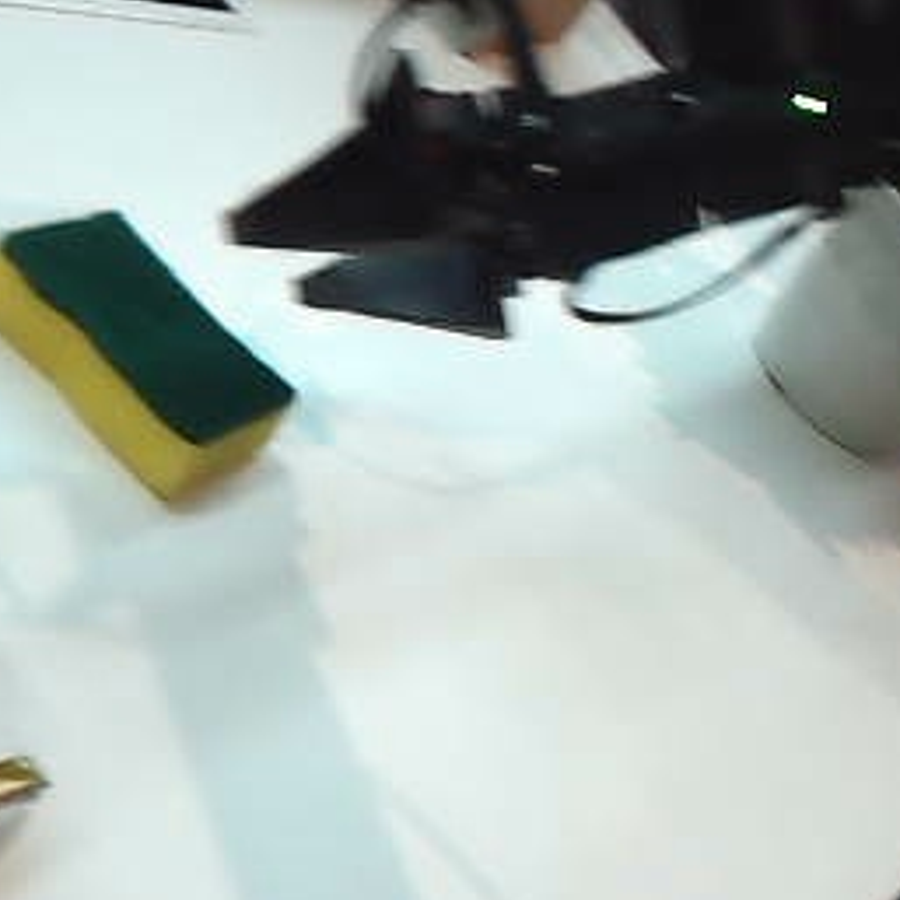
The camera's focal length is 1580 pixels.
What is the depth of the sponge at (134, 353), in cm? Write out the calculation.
True span: about 11.0 cm
Edges: (13, 232), (241, 460)
Apparent span = sqrt((241 - 13)^2 + (460 - 232)^2) = 322 px
Depth = focal length * true span / apparent span = 1580 * 11.0 / 322 = 54.0 cm
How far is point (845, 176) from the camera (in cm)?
51.9
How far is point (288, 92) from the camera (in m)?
0.824
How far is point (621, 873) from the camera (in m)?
0.585
